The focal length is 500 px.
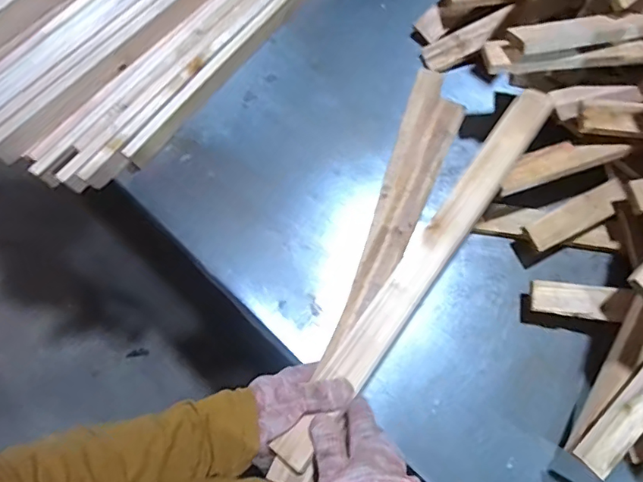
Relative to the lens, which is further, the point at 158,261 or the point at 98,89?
the point at 158,261

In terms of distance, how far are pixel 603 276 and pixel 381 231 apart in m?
0.318

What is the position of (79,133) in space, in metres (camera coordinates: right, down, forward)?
(-0.300, -0.136, 0.658)

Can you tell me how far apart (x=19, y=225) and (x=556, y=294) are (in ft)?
4.600

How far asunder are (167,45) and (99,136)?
150 millimetres

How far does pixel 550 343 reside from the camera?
0.597 metres

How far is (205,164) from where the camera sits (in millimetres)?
695

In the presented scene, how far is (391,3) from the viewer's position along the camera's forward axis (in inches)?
29.45

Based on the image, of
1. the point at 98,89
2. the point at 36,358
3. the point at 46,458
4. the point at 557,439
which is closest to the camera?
the point at 46,458

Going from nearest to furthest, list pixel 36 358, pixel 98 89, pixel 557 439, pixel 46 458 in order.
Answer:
pixel 46 458
pixel 557 439
pixel 98 89
pixel 36 358

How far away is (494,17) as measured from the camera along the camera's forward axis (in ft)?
2.230

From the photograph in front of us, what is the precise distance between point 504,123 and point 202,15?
1.403ft

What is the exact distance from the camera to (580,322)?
1.981 ft

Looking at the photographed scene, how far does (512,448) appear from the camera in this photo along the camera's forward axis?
22.50 inches

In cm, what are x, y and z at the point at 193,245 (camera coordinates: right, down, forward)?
(-16.4, 0.6, 67.1)

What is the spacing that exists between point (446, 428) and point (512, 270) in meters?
0.214

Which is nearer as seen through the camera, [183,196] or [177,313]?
[183,196]

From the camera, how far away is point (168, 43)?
0.679 metres

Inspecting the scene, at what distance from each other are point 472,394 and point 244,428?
281 mm

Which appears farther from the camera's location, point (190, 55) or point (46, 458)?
point (190, 55)

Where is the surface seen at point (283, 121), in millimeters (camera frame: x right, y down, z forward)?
(-51, -168, 707)

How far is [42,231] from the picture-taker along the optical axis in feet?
4.718

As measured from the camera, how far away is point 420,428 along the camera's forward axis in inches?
22.87
